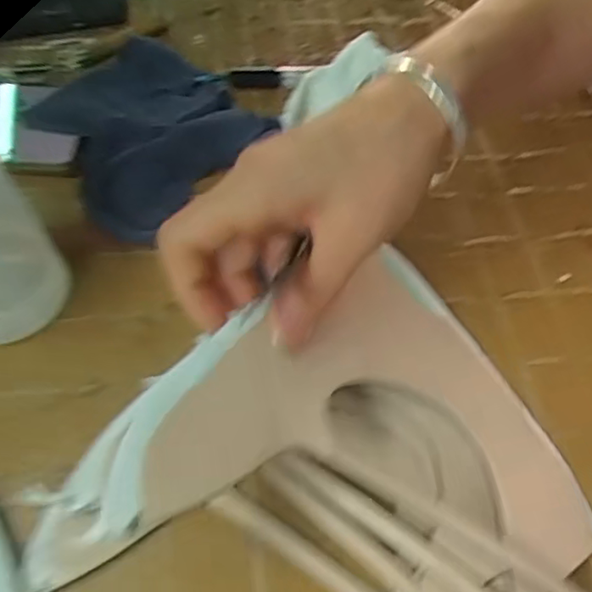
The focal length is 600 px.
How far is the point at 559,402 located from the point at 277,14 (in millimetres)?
353

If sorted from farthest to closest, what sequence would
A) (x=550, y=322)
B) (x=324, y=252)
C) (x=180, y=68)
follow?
(x=180, y=68)
(x=550, y=322)
(x=324, y=252)

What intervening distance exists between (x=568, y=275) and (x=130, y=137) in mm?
272

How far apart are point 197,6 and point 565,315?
14.29 inches

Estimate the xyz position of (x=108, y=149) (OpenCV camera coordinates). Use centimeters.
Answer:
(-11.4, -8.9, 36.7)

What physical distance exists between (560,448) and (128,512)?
0.205m

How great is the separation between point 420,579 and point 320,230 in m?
0.149

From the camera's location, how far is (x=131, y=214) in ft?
1.155

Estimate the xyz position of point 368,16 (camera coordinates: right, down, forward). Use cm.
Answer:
(5.7, -21.8, 47.0)

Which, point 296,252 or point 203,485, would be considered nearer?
point 203,485

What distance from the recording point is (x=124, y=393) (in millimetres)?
301

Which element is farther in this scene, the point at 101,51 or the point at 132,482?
the point at 101,51

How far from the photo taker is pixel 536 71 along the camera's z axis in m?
0.295

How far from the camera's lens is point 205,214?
0.756 ft

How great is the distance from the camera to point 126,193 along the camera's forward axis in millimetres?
358

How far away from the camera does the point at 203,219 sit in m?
0.231

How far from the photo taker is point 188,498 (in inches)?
7.82

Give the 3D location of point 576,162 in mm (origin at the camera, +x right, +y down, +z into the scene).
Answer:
(185, -88, 398)

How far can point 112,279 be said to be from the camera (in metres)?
0.336

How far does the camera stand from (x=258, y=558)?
0.850ft

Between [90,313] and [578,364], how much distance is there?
0.859ft

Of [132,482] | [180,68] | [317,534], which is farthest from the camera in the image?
[180,68]

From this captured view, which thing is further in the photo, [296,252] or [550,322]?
[550,322]
